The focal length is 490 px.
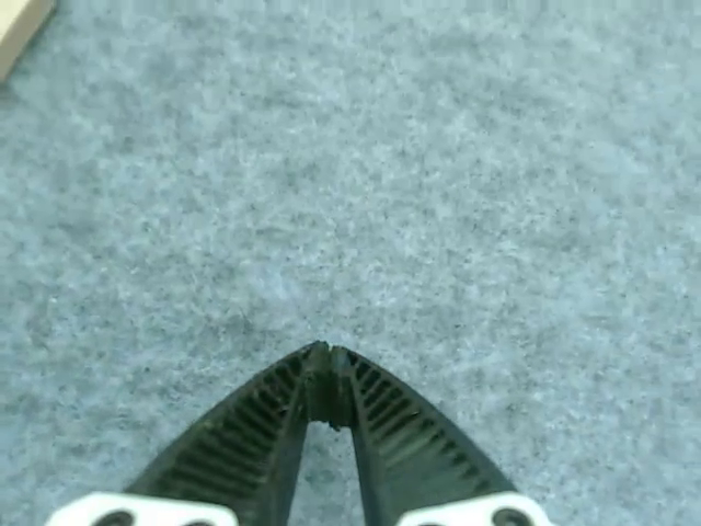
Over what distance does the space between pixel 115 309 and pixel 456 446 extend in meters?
0.090

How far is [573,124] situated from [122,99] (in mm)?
138

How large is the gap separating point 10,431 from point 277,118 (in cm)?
10.4

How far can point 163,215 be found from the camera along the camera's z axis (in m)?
0.132

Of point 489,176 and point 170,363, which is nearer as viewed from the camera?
point 170,363

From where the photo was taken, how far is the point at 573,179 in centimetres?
16.0

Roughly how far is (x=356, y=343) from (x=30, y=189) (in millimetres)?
94

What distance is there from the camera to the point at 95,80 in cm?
13.5

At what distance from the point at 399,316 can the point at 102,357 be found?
77mm

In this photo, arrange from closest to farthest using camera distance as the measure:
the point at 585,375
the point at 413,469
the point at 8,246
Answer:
the point at 413,469
the point at 8,246
the point at 585,375

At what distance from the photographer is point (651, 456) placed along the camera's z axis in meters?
0.148

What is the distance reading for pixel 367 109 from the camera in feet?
0.492

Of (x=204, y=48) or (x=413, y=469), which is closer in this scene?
(x=413, y=469)

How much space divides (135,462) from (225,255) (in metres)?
0.055

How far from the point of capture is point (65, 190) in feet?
0.422

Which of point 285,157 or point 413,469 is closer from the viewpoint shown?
point 413,469

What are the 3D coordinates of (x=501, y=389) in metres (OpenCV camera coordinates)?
(0.040, 0.036, 0.142)

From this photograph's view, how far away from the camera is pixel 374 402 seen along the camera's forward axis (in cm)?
10.3

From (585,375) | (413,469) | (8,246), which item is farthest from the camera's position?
(585,375)

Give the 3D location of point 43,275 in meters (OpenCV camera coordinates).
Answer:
(-0.080, 0.003, 0.124)

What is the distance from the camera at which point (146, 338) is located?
4.96 inches

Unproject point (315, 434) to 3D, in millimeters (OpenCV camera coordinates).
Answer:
(-12, 45, 130)

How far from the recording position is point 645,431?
0.487 ft
